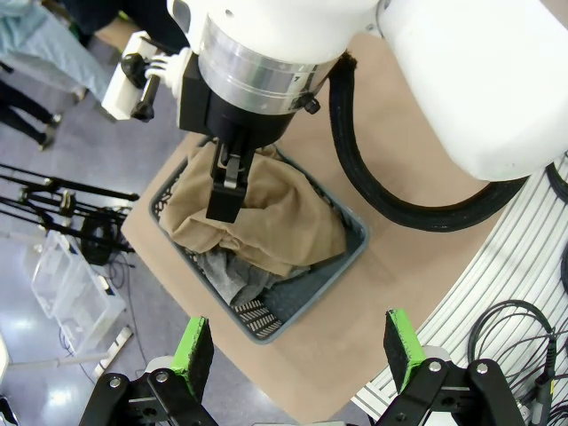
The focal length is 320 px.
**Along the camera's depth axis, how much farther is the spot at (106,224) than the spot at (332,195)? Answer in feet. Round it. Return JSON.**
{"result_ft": 4}

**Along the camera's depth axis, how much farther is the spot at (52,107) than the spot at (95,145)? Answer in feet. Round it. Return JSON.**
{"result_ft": 1}

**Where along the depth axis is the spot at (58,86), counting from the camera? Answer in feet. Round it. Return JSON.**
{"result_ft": 6}

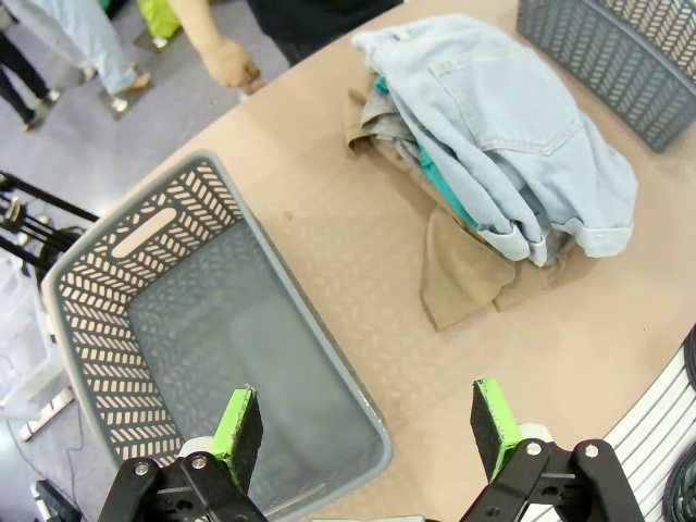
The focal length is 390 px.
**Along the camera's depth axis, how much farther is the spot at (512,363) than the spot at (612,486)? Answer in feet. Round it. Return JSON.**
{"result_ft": 1}

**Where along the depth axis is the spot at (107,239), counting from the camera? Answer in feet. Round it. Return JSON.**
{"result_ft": 1}

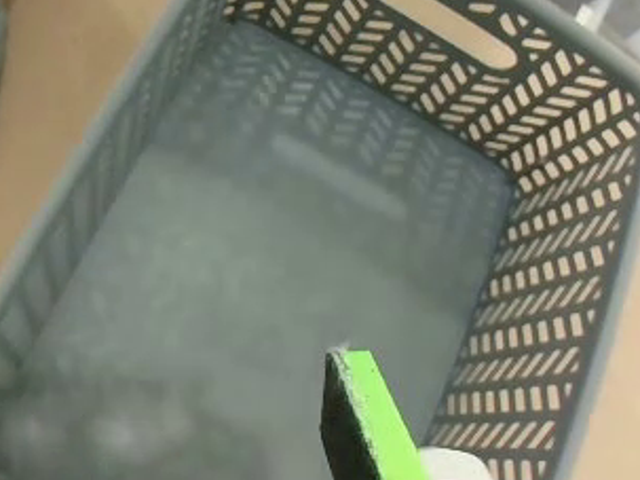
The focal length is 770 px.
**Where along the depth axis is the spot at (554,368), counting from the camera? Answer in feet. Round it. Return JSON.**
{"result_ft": 1}

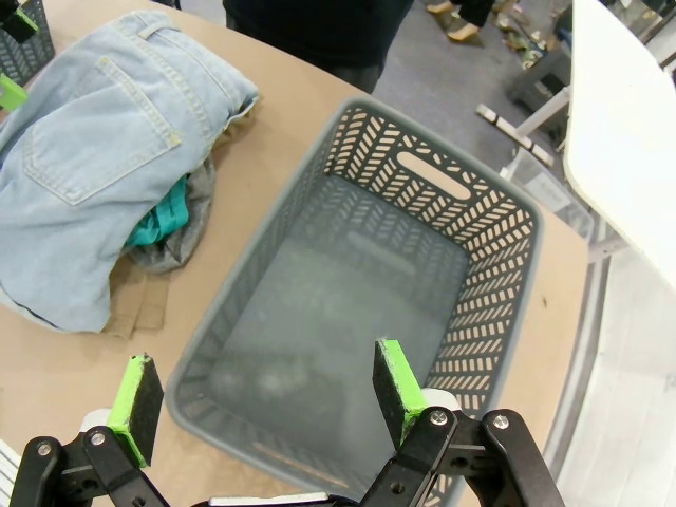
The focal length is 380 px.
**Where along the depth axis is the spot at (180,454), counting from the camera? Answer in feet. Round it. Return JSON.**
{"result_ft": 1}

